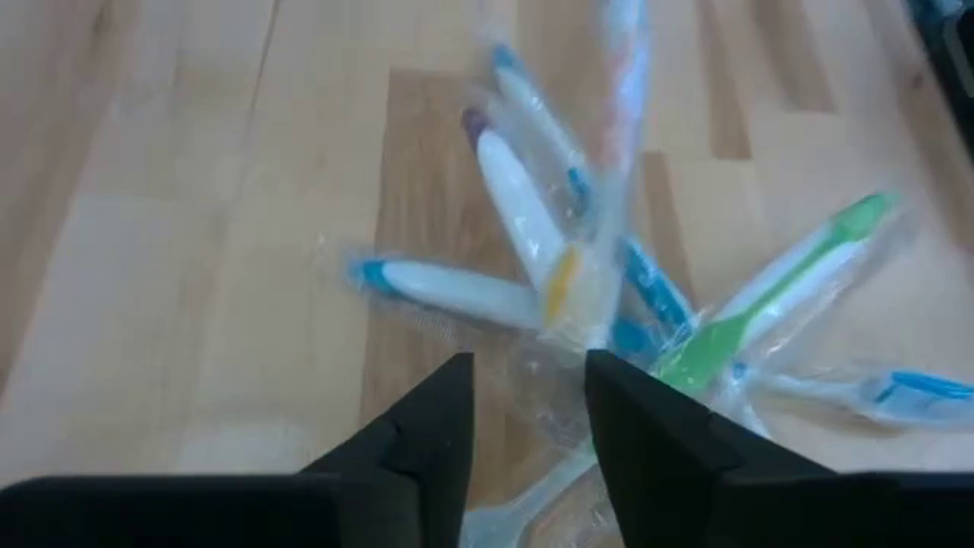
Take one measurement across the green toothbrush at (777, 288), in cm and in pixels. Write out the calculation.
Physical span ~ 1.5 cm
Endpoints: (763, 271), (795, 308)
Span in the image = sqrt((795 - 763)**2 + (308 - 271)**2) = 49 px
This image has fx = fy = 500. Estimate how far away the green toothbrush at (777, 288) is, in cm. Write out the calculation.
Distance from the camera = focal length * physical span / span in the image = 500 * 1.5 / 49 = 15.3 cm
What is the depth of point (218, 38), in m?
0.17
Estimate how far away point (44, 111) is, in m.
0.15
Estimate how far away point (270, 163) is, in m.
0.15
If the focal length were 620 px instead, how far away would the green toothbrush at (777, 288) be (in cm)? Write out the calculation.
Distance from the camera = focal length * physical span / span in the image = 620 * 1.5 / 49 = 19.0 cm
